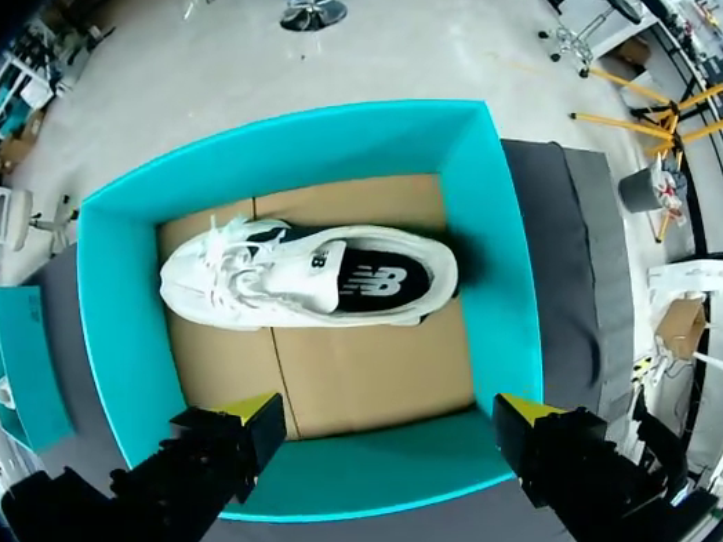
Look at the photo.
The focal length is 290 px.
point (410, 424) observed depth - 29.4 cm
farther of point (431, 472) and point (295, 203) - Point (295, 203)
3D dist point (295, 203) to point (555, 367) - 38.3 cm
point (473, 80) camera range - 113.2 cm
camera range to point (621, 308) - 31.3 cm
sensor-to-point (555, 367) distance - 30.6 cm
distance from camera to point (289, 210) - 30.6 cm
